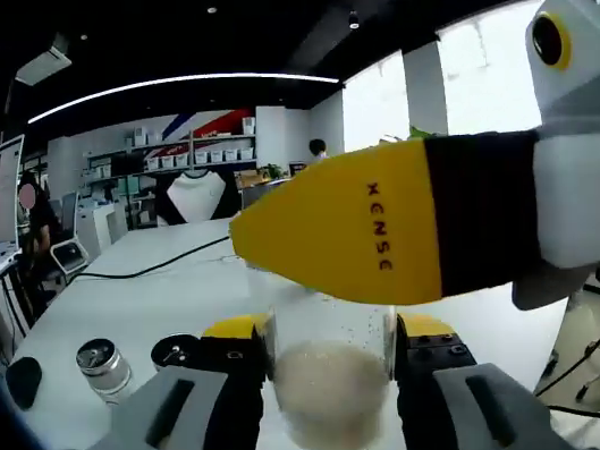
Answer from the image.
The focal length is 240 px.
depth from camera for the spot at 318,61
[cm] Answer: Maybe 321.8 cm.
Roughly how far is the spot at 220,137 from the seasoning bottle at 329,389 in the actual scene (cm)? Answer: About 517.6 cm apart.
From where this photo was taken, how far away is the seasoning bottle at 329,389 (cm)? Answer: Depth: 7.8 cm.
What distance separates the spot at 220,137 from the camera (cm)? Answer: Roughly 459.2 cm from the viewpoint.
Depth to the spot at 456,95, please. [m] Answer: That's 1.879 m.
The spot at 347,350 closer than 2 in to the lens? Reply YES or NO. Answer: NO
